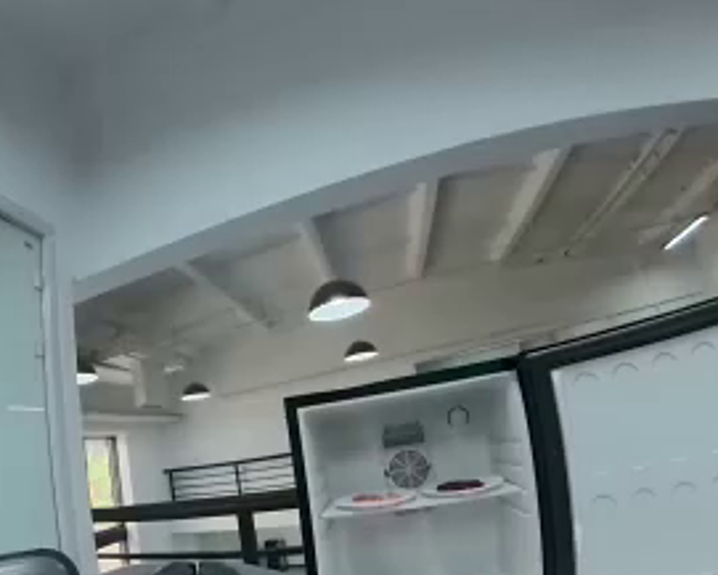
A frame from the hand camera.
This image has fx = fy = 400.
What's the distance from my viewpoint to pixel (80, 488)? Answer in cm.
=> 125.6 centimeters.
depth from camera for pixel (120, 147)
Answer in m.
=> 2.014 meters.
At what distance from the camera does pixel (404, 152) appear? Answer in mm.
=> 1771 millimeters.
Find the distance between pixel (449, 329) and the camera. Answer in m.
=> 5.749 meters.
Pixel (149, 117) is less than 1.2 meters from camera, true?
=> No.
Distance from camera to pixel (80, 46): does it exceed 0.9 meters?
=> Yes.
